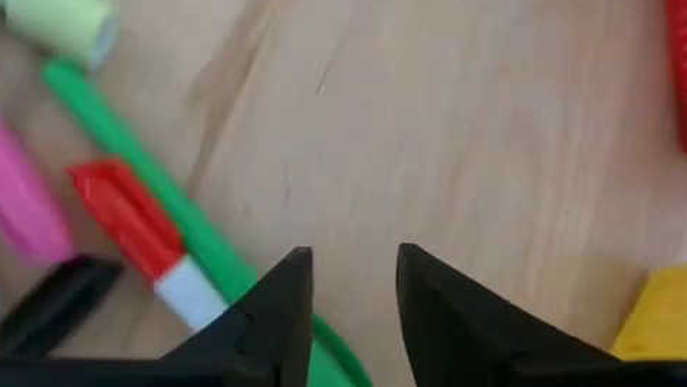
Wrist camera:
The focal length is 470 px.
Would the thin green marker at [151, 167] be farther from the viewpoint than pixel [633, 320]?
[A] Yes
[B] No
[B]
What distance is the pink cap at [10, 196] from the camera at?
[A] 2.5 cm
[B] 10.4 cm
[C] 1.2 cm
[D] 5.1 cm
[B]
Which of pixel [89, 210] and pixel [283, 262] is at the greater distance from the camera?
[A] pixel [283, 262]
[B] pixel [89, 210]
[B]
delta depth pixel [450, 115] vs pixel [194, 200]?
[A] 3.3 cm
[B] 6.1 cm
[A]
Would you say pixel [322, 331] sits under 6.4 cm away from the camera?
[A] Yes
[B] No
[B]
